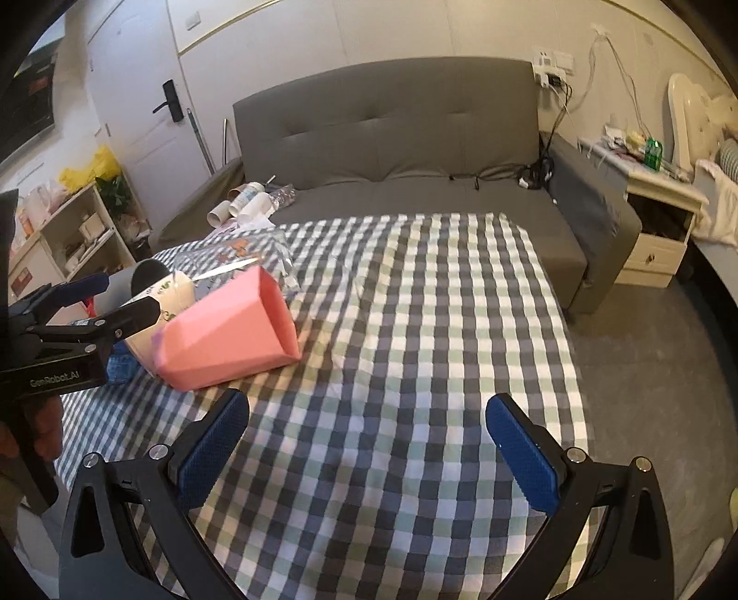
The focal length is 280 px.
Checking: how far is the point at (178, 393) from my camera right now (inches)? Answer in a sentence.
The point at (178, 393) lies at roughly 7.2 in from the camera.
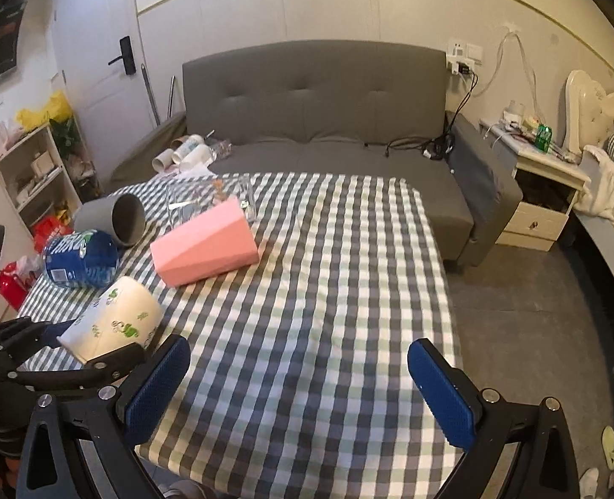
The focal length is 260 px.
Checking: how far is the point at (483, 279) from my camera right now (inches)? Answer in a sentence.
The point at (483, 279) lies at roughly 34.1 in from the camera.
